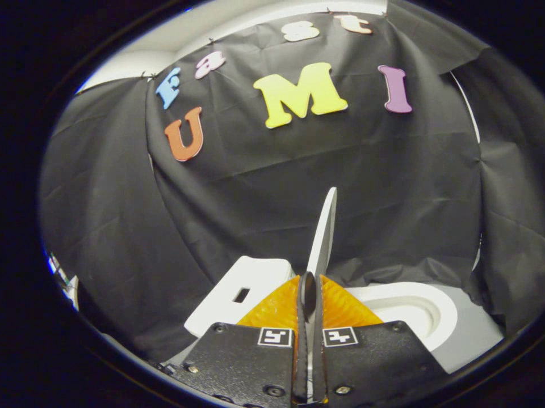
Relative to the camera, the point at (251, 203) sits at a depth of 105 cm.
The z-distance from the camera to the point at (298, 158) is 86 cm.
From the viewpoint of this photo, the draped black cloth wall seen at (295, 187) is 93 cm away.
